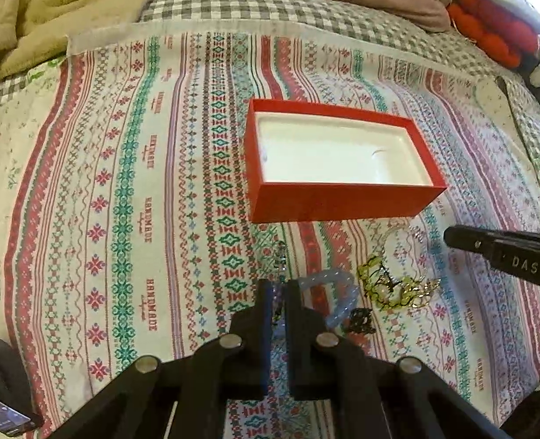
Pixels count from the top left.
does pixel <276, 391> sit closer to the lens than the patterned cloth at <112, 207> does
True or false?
true

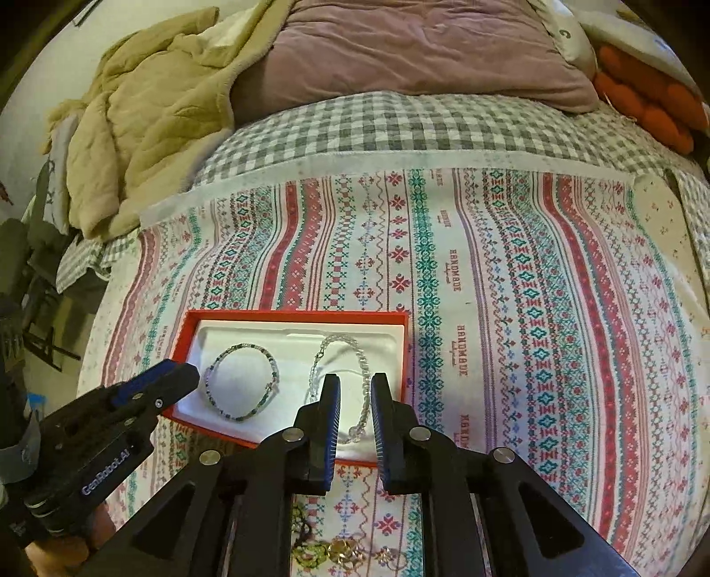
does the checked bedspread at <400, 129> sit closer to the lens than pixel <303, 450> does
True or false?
false

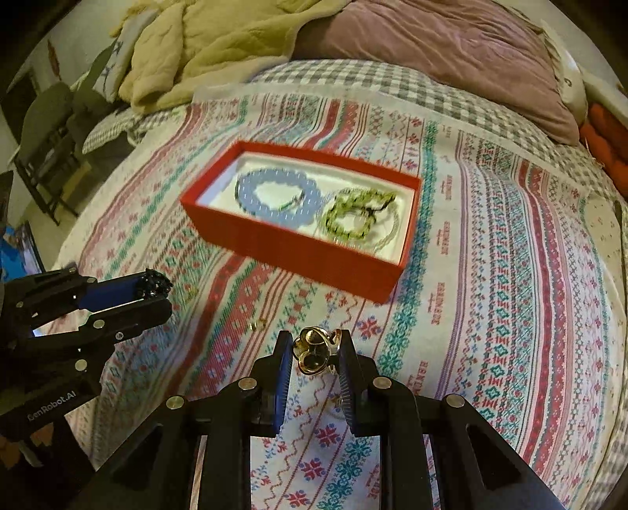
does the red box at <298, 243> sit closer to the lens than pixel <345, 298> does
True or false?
true

